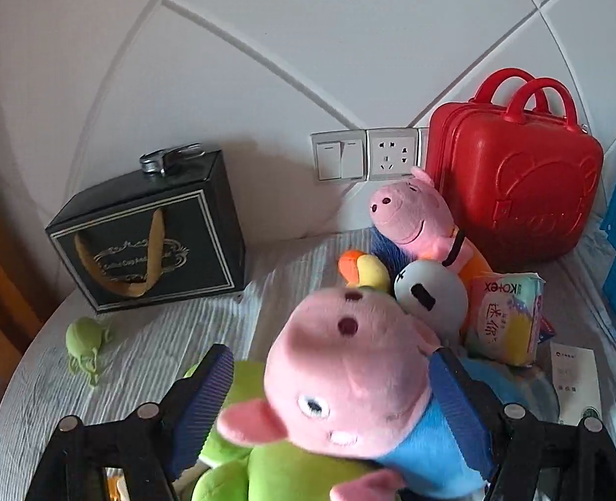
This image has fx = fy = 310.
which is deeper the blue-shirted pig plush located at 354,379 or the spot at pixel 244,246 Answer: the spot at pixel 244,246
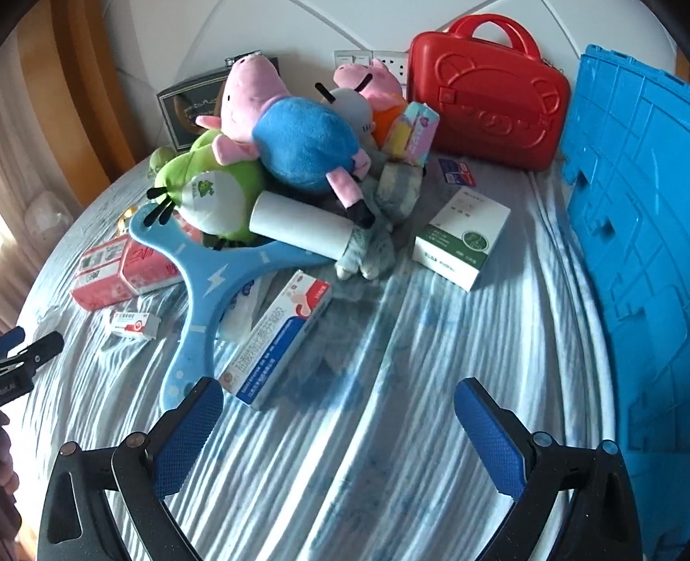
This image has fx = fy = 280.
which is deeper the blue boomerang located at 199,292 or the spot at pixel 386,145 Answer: the spot at pixel 386,145
